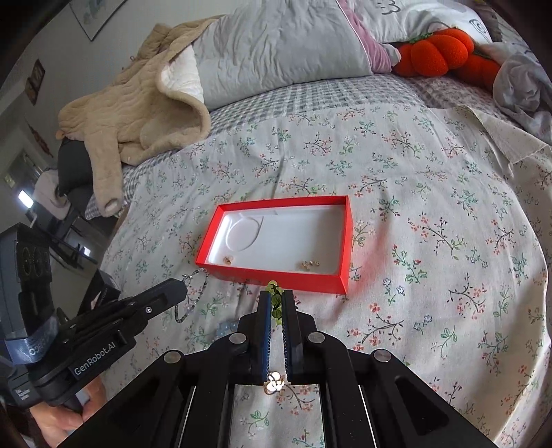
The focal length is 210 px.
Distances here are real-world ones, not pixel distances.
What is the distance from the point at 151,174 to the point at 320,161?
52.4 centimetres

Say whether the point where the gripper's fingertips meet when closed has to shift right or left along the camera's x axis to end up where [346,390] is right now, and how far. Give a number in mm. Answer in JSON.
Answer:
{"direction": "right", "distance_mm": 19}

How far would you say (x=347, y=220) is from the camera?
0.670 ft

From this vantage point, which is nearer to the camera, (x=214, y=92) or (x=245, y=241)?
(x=245, y=241)

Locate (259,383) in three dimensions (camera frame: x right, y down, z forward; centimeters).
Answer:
(-0.6, 4.8, 6.1)

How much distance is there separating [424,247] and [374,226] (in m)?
0.070

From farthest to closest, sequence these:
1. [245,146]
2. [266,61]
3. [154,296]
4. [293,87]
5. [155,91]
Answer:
[155,91] → [293,87] → [266,61] → [245,146] → [154,296]

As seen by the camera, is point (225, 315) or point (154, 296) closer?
point (154, 296)

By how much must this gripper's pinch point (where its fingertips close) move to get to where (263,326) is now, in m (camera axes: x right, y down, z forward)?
(-0.007, -0.001, -0.045)

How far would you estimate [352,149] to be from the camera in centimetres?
34.5

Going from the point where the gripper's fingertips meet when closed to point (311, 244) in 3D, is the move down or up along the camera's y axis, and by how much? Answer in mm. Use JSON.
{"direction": "up", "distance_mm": 35}

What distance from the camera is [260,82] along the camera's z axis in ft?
1.778

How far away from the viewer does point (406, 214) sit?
234mm

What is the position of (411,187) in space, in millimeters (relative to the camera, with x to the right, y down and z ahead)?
(190, -77, 249)

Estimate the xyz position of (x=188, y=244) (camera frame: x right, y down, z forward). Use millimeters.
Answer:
(-158, 3, 358)

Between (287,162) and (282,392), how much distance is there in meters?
0.368

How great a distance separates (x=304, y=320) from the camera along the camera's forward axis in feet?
0.306

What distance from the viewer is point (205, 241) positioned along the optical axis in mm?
268

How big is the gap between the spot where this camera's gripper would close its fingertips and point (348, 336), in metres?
0.115

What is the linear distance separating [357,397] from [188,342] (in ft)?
0.912

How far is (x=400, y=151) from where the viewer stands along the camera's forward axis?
305 millimetres

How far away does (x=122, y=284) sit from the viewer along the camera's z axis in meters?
0.380

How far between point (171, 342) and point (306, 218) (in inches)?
10.38

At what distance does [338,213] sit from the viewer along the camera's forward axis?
223 millimetres

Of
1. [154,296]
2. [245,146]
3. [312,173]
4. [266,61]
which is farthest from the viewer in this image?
[266,61]

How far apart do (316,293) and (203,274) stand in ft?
0.571

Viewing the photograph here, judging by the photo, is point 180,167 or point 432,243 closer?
point 432,243
